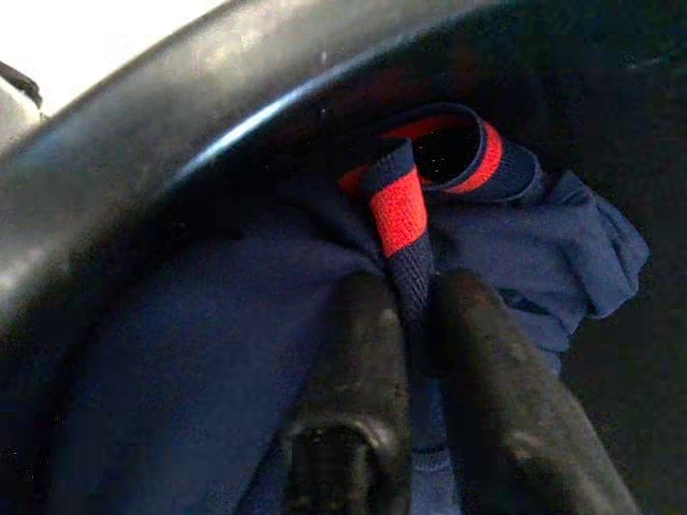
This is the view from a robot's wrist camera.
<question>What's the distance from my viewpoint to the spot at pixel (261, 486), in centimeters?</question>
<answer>Around 8.0 centimeters.</answer>
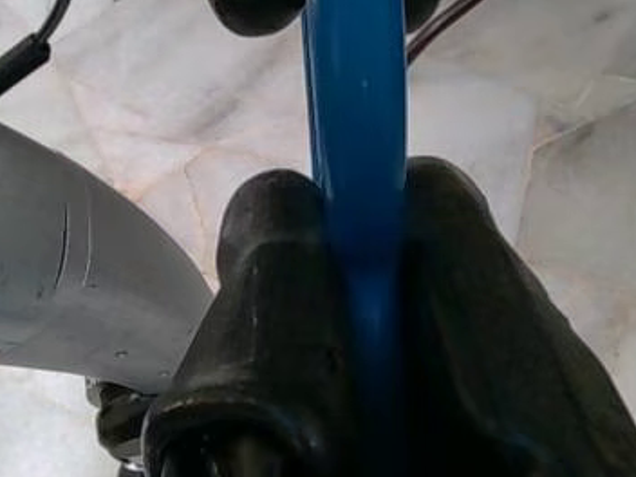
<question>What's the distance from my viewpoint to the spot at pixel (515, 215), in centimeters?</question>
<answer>Around 88.1 centimeters.</answer>
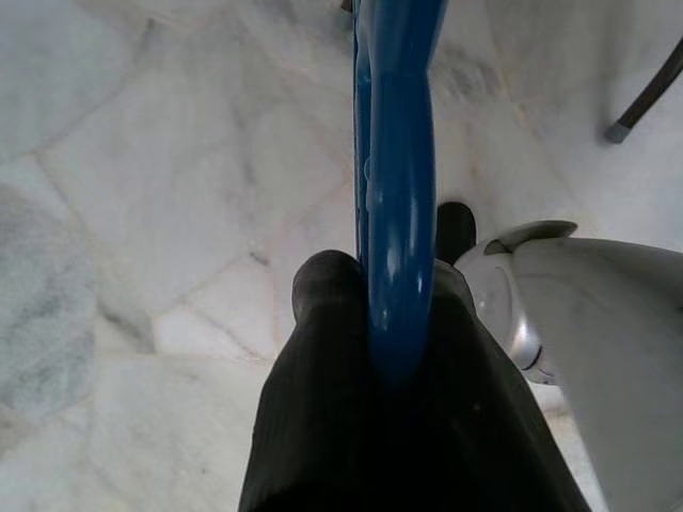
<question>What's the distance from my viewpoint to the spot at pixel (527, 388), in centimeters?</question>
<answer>Around 6.4 centimeters.</answer>
